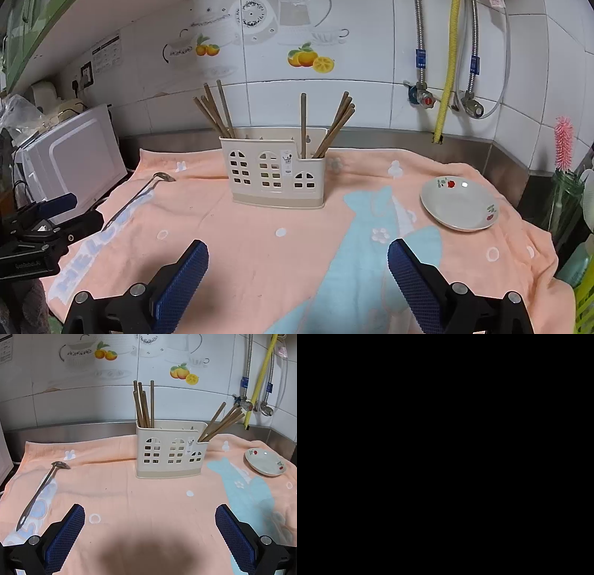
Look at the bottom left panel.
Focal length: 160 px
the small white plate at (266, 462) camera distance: 53 cm
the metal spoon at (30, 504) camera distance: 29 cm
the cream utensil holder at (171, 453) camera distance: 41 cm
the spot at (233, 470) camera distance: 49 cm
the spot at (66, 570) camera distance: 19 cm
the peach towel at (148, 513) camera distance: 33 cm
